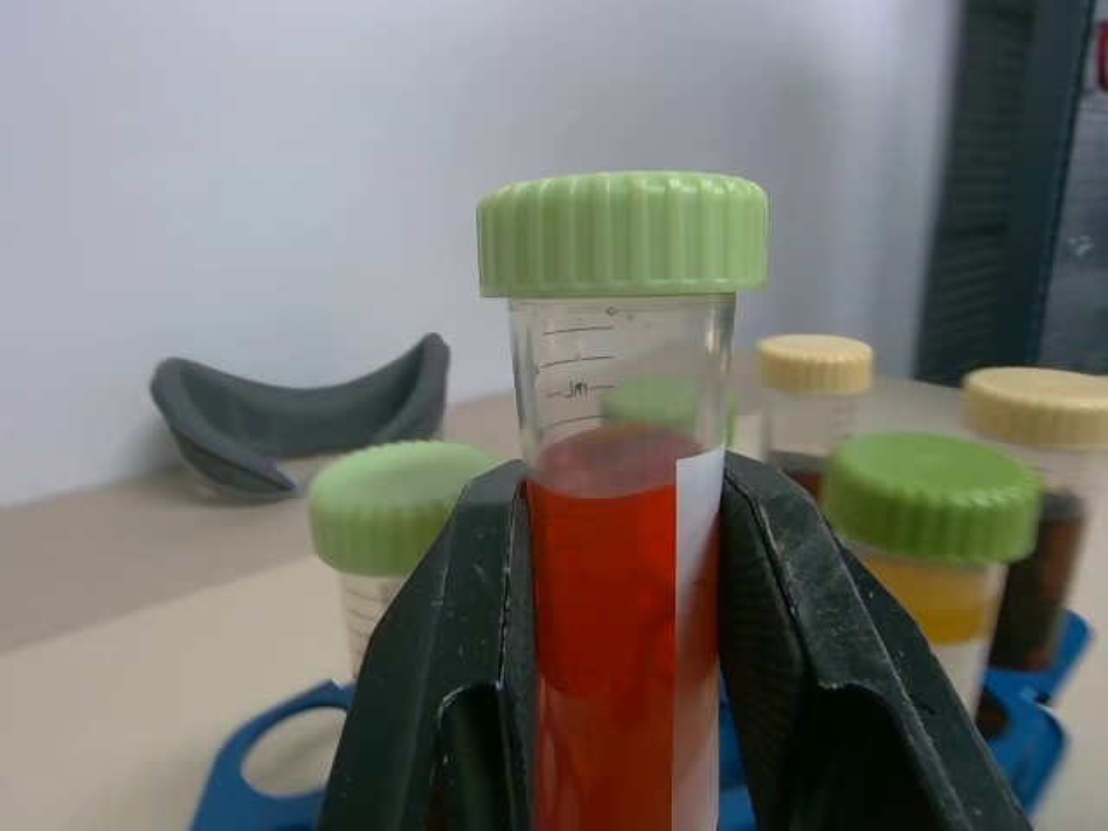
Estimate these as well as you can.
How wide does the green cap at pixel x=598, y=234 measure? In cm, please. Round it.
1cm.
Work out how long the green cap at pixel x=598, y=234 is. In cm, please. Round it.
3cm.
